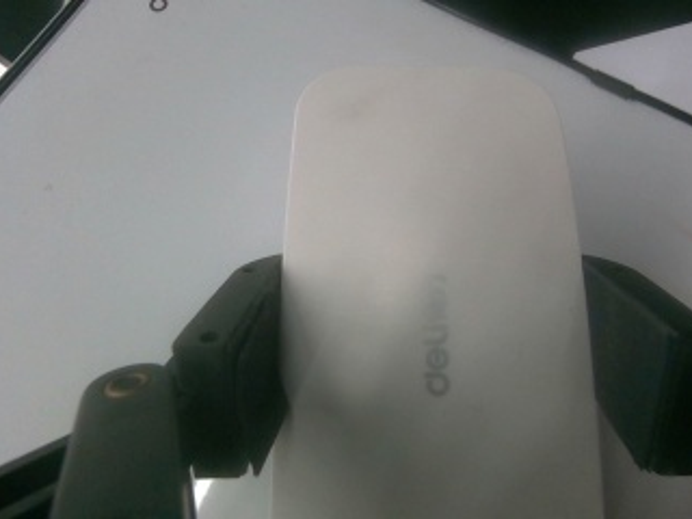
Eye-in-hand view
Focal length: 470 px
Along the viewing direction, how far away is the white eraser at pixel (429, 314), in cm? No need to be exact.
9 centimetres.
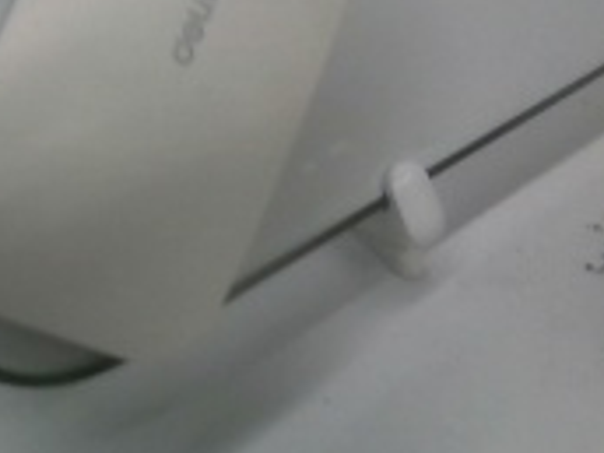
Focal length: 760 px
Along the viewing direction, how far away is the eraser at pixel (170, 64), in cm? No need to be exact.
14 centimetres.
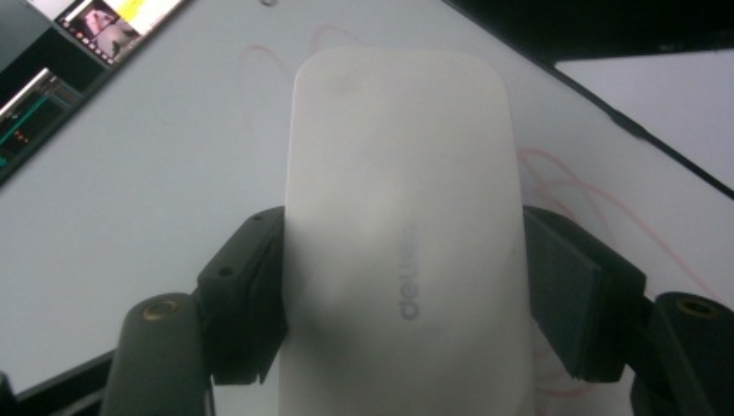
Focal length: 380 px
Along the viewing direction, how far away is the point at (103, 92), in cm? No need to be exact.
12 centimetres.
